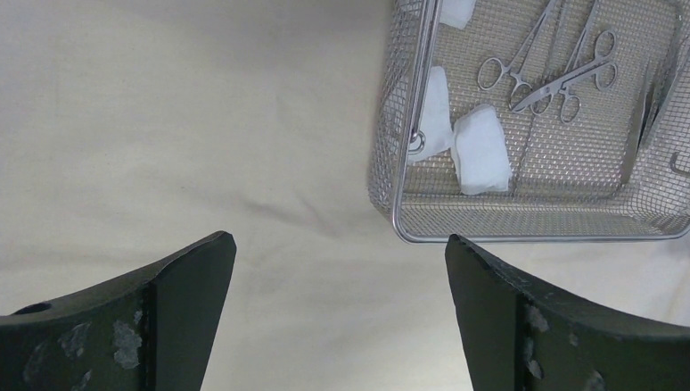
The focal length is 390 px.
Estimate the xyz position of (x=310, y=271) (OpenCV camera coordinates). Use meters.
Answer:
(-0.030, 0.067, 0.342)

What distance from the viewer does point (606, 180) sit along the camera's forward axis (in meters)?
0.42

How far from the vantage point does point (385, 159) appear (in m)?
0.29

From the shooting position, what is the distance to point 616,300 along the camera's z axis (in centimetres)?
49.9

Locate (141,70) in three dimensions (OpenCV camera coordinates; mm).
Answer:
(-134, -82, 255)

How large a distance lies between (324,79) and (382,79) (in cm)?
4.6

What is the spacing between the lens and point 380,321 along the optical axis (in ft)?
1.26

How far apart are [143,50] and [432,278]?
314 millimetres

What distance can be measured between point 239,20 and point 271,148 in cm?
9.2

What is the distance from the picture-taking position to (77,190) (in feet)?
0.87

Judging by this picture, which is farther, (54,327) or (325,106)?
(325,106)

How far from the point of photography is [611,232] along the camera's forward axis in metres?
0.37

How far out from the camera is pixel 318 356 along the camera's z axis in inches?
14.82

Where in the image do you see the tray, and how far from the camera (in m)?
(539, 237), 0.325 m

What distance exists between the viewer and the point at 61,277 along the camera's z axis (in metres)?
0.28

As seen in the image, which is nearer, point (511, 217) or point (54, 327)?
point (54, 327)

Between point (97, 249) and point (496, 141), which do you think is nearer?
point (97, 249)
